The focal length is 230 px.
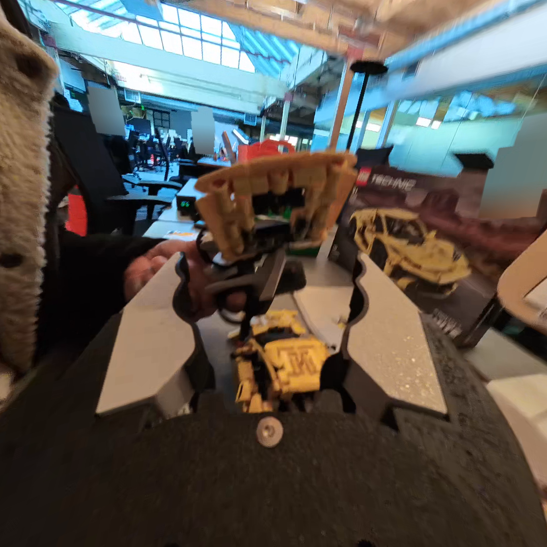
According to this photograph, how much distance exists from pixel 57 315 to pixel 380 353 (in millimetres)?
363

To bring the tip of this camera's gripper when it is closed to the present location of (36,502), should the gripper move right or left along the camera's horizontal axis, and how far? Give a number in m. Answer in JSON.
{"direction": "left", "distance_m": 0.044}

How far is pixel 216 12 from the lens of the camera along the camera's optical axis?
151.93 inches

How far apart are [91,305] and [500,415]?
0.386m

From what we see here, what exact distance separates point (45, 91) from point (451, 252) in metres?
0.543

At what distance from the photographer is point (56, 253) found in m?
0.268

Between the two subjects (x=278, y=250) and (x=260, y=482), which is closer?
(x=260, y=482)

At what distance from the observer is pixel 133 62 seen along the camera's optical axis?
4870mm

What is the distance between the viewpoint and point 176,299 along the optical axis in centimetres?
9.3

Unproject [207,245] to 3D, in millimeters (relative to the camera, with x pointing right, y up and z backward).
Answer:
(-57, 24, -197)

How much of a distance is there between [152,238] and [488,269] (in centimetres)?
50.9

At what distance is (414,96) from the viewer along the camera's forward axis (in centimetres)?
459.1

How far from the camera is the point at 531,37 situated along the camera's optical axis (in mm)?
2887

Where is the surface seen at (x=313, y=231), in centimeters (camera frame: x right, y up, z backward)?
(2.2, 2.3, -12.5)

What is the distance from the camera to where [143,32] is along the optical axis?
4680mm

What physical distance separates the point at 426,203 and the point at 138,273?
0.495m

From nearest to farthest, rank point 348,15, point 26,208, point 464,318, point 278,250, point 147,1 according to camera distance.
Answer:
point 278,250, point 26,208, point 464,318, point 147,1, point 348,15

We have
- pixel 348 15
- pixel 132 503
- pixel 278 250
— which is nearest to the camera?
pixel 132 503

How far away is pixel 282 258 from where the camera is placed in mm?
166

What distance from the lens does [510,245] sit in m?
0.331

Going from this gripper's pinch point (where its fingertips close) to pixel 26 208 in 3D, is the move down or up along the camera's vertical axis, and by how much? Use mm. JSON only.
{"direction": "up", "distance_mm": 42}

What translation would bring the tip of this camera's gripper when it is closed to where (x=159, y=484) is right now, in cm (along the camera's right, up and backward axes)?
(-2.0, -5.4, 11.0)

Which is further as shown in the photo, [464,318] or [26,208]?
[464,318]

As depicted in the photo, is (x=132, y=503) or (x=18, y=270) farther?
(x=18, y=270)

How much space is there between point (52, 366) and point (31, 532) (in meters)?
0.269

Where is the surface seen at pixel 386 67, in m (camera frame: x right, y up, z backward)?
(1.152, 2.105, -2.347)

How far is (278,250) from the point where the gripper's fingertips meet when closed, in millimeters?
9
